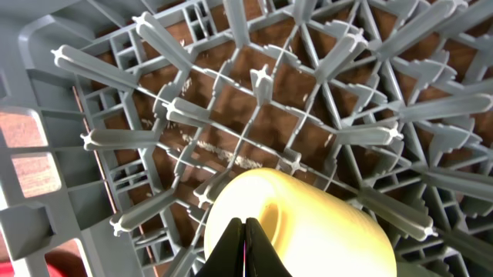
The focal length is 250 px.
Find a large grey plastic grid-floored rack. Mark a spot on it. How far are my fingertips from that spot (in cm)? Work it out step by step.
Where the fingertips would meet: at (243, 229), depth ≈ 9.5 cm
Large grey plastic grid-floored rack: at (439, 231), depth ≈ 19.4 cm
Ahead = object depth − fingertip depth = 19.4 − 9.5 = 9.9 cm
Right of the fingertips ≈ 15.3 cm
Down from the fingertips ≈ 3.9 cm
Distance = √(ahead² + right² + down²) = √(9.9² + 15.3² + 3.9²) = 18.6 cm
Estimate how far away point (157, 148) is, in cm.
23.1
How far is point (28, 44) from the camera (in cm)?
17.3
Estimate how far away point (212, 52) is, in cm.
22.4
